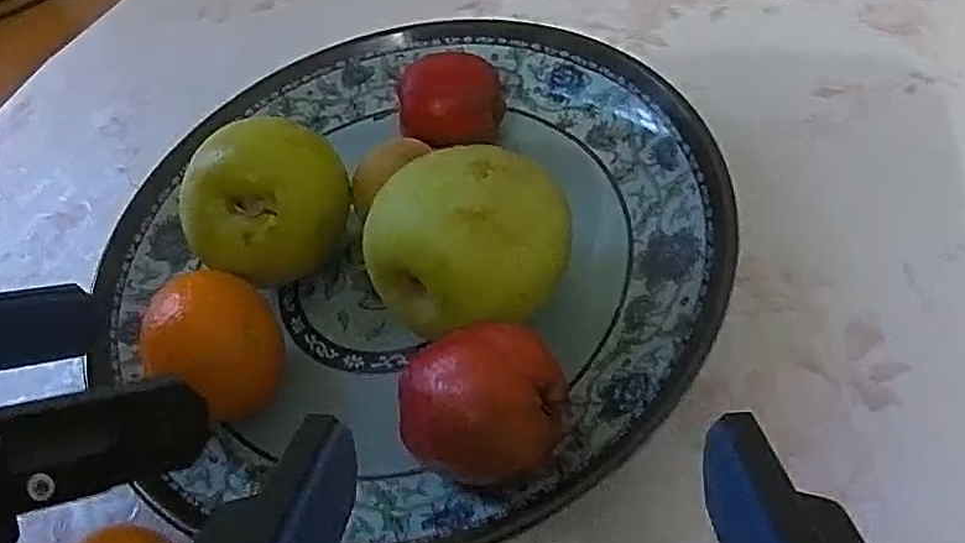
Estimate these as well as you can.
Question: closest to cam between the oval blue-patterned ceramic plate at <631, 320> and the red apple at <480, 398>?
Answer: red apple

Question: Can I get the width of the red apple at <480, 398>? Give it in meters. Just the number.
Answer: 0.032

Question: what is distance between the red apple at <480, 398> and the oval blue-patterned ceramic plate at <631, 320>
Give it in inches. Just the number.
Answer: 1.9

